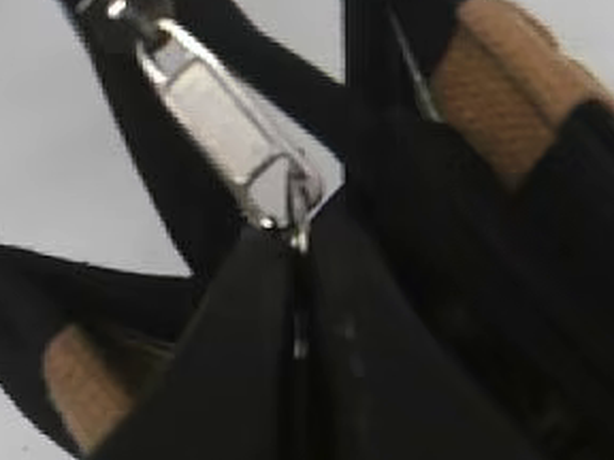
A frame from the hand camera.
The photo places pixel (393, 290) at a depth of 103 mm.
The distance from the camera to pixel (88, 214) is 382 mm.
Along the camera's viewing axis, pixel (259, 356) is 92 mm out.
